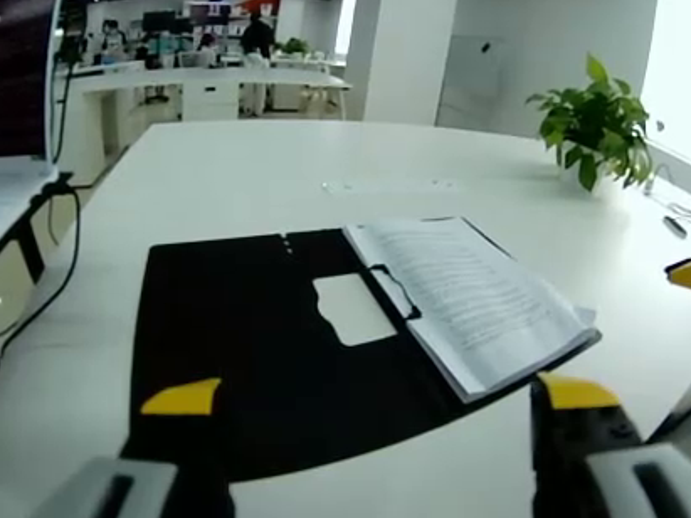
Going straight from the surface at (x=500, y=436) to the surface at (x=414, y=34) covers 309 centimeters.
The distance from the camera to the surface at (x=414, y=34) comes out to 253 centimeters.
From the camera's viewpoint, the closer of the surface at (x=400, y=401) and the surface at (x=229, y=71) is the surface at (x=400, y=401).
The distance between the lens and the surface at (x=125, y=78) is 214 centimeters.
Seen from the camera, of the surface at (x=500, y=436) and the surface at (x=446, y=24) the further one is the surface at (x=446, y=24).
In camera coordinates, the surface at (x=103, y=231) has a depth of 44 centimeters.
